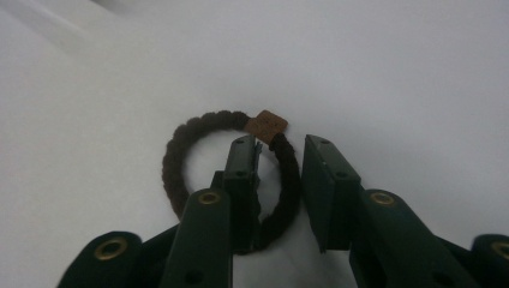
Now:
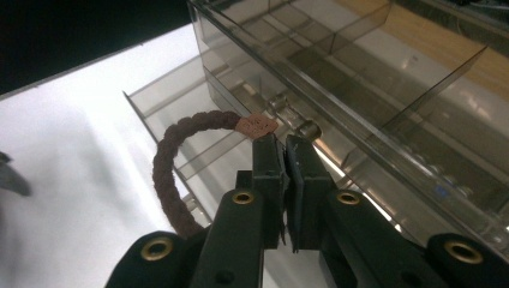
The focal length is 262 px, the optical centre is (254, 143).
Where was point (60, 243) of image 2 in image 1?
out of view
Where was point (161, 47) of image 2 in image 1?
out of view
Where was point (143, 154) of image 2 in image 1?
out of view
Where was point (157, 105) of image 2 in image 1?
out of view
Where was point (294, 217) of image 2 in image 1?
on the gripper
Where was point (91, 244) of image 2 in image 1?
out of view
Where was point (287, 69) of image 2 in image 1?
out of view
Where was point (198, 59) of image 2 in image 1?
out of view
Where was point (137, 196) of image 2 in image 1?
out of view
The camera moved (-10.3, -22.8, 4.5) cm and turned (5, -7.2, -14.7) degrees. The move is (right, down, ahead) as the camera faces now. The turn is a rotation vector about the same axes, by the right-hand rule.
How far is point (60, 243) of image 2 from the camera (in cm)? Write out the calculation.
Same point in image 1: out of view, so can't triangulate
Depth by eye ≈ 19.7 cm
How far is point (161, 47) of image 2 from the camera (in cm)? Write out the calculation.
Same point in image 1: out of view, so can't triangulate
Depth by eye ≈ 32.1 cm
